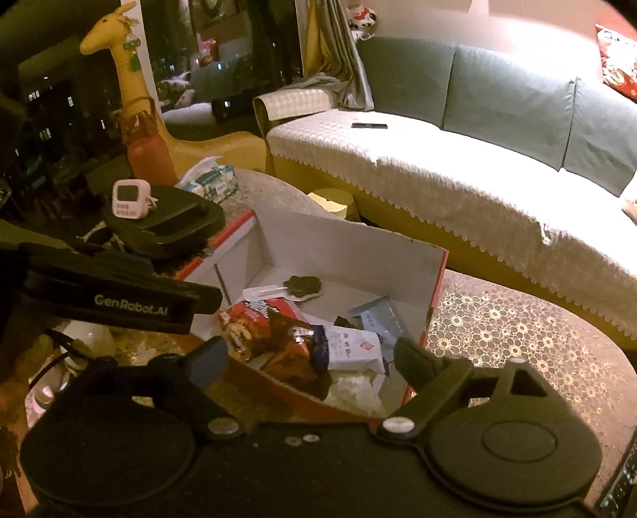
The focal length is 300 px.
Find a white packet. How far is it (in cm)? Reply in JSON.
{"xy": [354, 346], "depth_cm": 29.8}
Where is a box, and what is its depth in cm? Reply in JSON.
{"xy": [350, 247], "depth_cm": 39.1}
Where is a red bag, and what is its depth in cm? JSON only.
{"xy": [243, 326], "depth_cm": 35.7}
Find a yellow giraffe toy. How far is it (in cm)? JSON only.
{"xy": [131, 80], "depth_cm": 81.1}
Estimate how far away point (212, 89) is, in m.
2.646
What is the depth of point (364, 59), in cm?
138.3
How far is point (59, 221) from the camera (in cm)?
190.2
